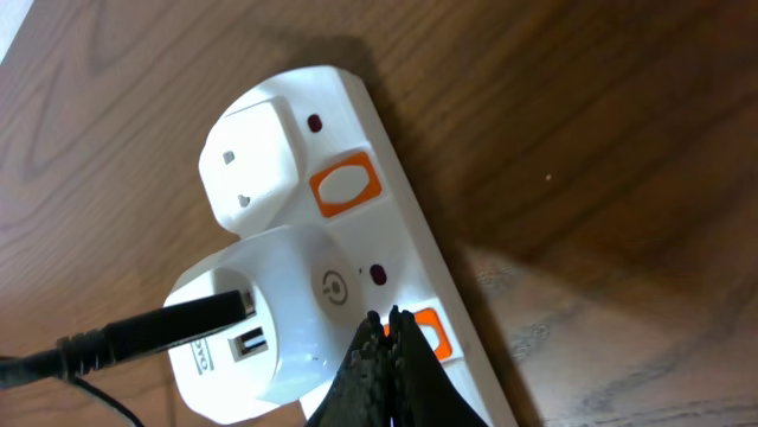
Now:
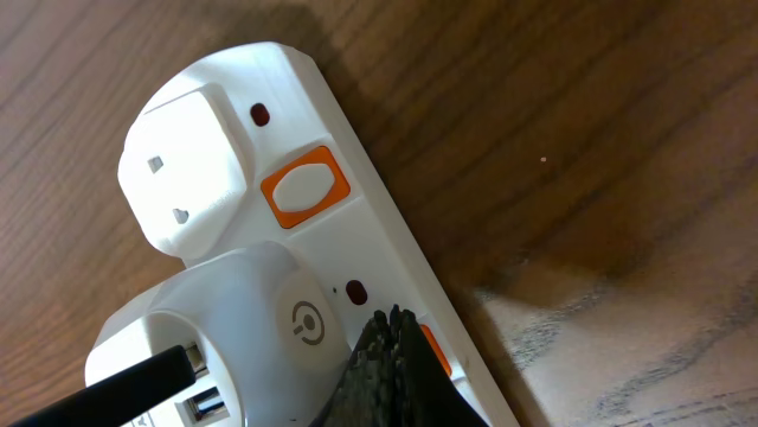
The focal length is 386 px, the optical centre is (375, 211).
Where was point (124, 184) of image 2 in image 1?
[202, 172]
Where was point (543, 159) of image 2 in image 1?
[548, 177]
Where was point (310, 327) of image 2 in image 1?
[336, 291]
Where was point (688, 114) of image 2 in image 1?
[677, 147]
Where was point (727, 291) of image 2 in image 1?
[706, 306]
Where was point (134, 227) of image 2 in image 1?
[203, 210]
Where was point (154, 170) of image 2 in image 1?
[227, 162]
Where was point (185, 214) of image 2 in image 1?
[247, 199]
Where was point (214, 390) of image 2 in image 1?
[259, 330]
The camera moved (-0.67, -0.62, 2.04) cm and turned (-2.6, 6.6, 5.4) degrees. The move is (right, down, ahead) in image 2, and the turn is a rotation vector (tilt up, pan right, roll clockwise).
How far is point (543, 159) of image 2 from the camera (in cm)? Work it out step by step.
In image 1: (548, 177)
Lens distortion: small
Without the rotation = (548, 177) rotated by (2.6, -6.6, -5.4) degrees = (493, 148)
Disparity in x = 493 - 543 = -50 px
Pixels from centre = 493 - 375 = 118 px
Depth = (focal length * move right - pixels from centre * move ahead) / disparity = (386 * (-0.67) - 118 * 2.04) / (-50) = (-258.62 - 240.72) / (-50) = -499.34 / (-50) = 10.0 cm
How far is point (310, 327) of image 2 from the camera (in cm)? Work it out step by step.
In image 1: (336, 291)
Lens distortion: small
Without the rotation = (336, 291) rotated by (2.6, -6.6, -5.4) degrees = (298, 280)
Disparity in y = 280 - 327 = -47 px
Pixels from centre = 280 - 211 = 69 px
Depth = (focal length * move down - pixels from centre * move ahead) / disparity = (386 * (-0.62) - 69 * 2.04) / (-47) = (-239.32 - 140.76) / (-47) = -380.08 / (-47) = 8.1 cm
